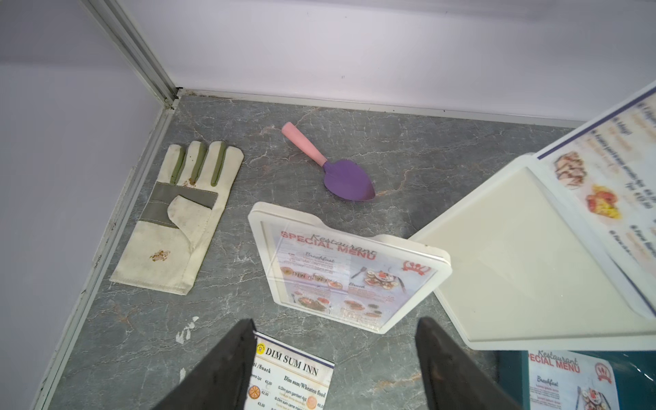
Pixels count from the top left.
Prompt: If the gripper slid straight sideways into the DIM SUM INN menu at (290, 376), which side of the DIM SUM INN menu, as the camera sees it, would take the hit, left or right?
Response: right

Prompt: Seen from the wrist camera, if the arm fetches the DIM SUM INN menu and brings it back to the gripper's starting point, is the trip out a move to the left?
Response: yes

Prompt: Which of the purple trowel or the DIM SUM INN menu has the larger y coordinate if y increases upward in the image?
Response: the purple trowel

